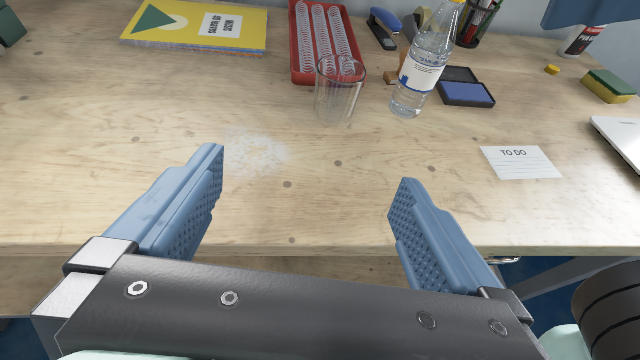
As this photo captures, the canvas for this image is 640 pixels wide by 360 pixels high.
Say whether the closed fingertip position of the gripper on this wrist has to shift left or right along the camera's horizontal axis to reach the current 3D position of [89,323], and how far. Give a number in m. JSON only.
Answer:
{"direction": "left", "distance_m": 0.035}

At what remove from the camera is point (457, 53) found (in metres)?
0.721

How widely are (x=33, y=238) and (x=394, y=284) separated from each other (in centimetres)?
91.9

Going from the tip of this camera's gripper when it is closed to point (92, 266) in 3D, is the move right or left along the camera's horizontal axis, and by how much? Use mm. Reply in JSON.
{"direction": "left", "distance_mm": 50}

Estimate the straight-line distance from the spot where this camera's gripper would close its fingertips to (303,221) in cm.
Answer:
22.8

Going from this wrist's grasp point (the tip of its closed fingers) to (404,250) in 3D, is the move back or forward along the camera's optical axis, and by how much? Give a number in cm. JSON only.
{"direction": "back", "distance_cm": 2.0}

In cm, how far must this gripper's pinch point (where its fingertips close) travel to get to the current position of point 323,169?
28.0

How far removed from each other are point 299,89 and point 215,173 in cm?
44.8

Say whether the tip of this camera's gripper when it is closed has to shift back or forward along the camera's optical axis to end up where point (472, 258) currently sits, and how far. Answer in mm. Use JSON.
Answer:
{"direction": "back", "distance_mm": 53}

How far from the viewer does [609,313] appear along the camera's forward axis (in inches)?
7.62

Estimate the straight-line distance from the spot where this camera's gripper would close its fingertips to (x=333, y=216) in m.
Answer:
0.237

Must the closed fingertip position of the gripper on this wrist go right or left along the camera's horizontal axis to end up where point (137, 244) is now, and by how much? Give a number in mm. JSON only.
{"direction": "left", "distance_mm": 45}

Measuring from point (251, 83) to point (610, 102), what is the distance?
32.53 inches

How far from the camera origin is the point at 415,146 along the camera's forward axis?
1.607 feet

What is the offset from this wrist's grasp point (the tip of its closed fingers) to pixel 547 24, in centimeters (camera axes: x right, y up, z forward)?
(19.1, 12.9, 7.5)

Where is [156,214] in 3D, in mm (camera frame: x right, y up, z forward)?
(-51, -11, 87)

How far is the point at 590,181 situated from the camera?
493 millimetres

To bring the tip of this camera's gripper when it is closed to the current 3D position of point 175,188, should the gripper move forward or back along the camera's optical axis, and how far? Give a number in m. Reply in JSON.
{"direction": "back", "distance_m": 0.053}

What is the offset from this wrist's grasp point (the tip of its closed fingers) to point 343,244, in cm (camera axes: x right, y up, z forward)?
(3.5, -8.2, 20.8)

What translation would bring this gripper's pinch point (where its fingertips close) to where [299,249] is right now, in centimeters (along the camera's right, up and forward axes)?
(-2.2, -8.9, 20.9)
